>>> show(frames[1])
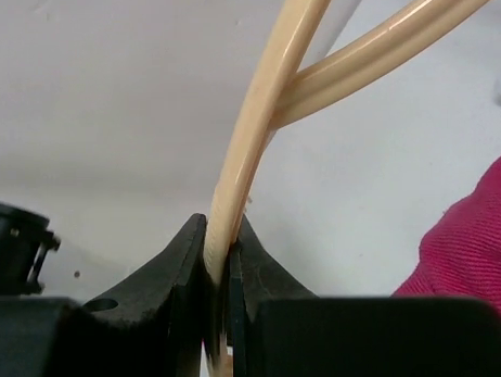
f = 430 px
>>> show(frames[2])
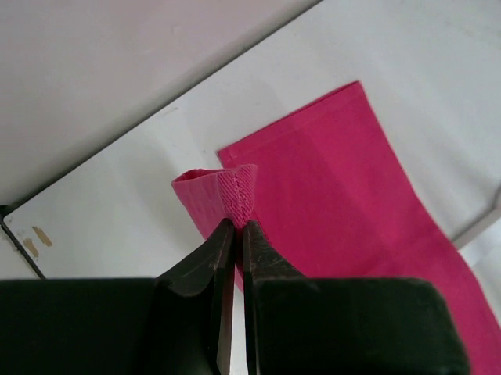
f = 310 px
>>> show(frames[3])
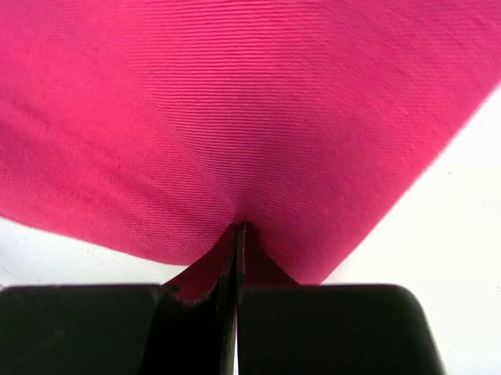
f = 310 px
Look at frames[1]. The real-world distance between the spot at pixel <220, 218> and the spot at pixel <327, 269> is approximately 19.8 in.
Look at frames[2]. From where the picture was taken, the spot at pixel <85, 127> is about 13.3 in away.
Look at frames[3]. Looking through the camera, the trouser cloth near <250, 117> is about 5.0 in away.
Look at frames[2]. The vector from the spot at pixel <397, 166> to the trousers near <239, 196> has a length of 12.7 in.
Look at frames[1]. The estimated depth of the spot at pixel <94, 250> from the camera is 32.5 in.
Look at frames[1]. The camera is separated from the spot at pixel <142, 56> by 26.8 in.
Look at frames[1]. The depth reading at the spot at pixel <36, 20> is 23.8 in.
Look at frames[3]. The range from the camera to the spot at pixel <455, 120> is 4.7 in.
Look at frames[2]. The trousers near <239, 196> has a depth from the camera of 5.8 in.
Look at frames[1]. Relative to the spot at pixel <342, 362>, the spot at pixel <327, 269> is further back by 21.6 in.
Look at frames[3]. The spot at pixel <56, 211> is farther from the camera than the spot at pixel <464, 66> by 2.8 in.
